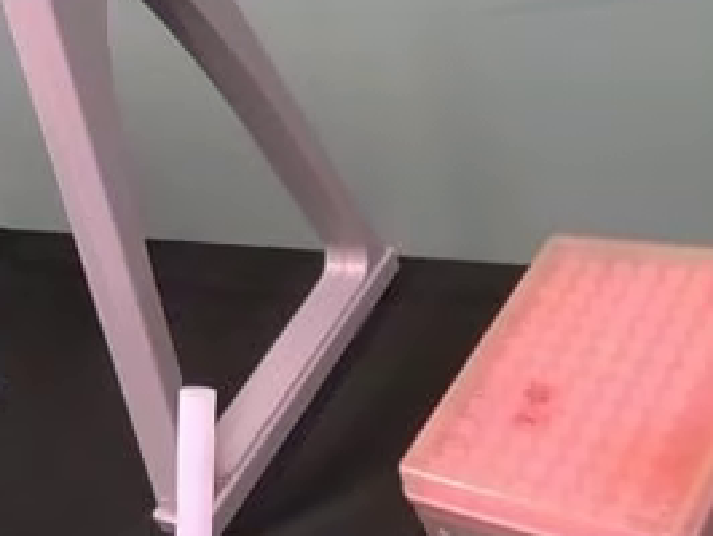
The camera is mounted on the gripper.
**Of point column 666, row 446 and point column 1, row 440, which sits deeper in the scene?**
point column 1, row 440

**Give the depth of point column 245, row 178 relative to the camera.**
~911mm

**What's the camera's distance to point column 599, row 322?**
~345mm

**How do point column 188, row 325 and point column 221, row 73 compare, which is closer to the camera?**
point column 221, row 73

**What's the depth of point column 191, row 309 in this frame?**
~509mm

